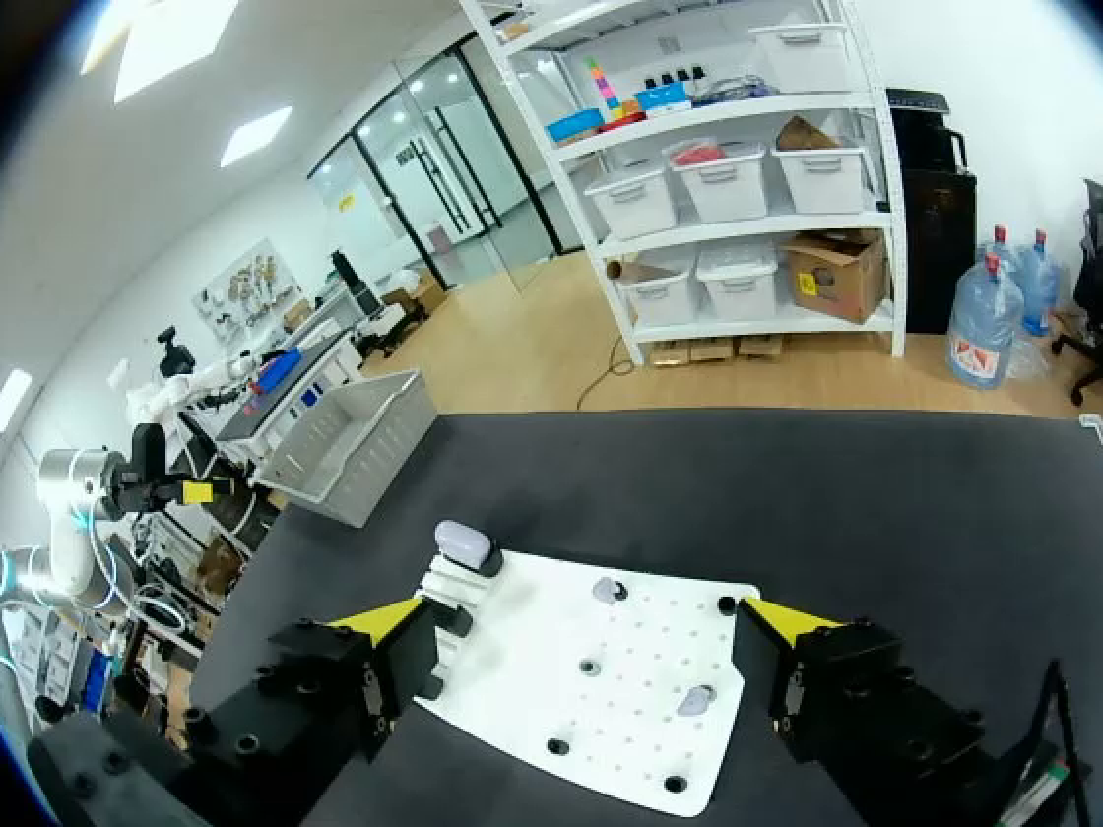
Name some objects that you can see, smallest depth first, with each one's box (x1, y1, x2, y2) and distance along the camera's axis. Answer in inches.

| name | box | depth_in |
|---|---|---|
| white perforated board | [418, 551, 758, 817] | 9.6 |
| gray plastic bin | [256, 370, 437, 528] | 25.7 |
| white plastic storage box | [772, 148, 865, 213] | 35.9 |
| white plastic storage box | [672, 142, 768, 223] | 42.4 |
| white metal shelf | [599, 191, 892, 258] | 43.3 |
| brown cardboard box | [782, 230, 886, 323] | 45.3 |
| white plastic storage box | [585, 161, 676, 238] | 48.6 |
| white plastic storage box | [697, 242, 778, 323] | 53.0 |
| white metal shelf | [634, 291, 894, 343] | 54.9 |
| white plastic storage box | [620, 248, 699, 325] | 60.7 |
| brown cardboard box | [739, 335, 784, 358] | 61.2 |
| brown cardboard box | [382, 274, 445, 315] | 141.1 |

